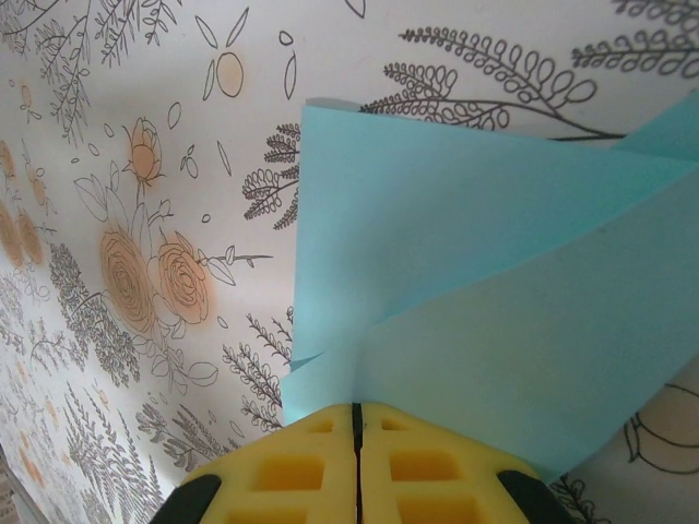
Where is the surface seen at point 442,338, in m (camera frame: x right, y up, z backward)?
(0.016, -0.014, -0.076)

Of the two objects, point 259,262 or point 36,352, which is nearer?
point 259,262

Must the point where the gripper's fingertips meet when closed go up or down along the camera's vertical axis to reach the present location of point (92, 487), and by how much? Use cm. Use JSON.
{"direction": "down", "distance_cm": 11.4}

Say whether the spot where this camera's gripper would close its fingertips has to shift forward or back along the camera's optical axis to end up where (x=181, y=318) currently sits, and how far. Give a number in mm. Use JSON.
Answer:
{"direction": "forward", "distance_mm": 43}

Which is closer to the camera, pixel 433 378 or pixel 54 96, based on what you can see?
pixel 433 378

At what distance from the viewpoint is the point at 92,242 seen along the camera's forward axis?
0.167 m

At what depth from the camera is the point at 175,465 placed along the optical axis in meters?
0.175

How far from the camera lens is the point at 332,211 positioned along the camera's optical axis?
8.4 centimetres

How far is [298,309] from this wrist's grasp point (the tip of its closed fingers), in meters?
0.029

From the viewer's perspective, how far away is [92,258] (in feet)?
0.562

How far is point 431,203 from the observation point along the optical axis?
7.0cm

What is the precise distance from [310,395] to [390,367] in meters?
0.027

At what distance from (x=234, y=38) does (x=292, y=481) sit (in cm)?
8.7

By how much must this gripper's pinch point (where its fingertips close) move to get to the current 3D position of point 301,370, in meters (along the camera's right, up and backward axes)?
(-0.013, 0.009, -0.009)

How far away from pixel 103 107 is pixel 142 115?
25 mm

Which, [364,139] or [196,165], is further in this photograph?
[196,165]

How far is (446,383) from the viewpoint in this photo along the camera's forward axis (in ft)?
0.257

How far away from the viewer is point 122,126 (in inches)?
5.01

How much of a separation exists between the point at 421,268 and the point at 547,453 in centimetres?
3.7

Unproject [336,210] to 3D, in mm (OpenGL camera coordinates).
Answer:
(-3, 10, -83)

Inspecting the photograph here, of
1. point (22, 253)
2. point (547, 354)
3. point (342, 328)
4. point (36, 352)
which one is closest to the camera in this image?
point (547, 354)

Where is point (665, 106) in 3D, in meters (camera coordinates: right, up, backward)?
(0.036, 0.018, -0.048)

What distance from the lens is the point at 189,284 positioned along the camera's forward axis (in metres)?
0.127

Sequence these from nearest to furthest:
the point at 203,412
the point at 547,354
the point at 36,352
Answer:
the point at 547,354 < the point at 203,412 < the point at 36,352

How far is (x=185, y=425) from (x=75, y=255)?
0.089 metres

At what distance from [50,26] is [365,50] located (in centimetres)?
13.0

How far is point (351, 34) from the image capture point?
0.071 meters
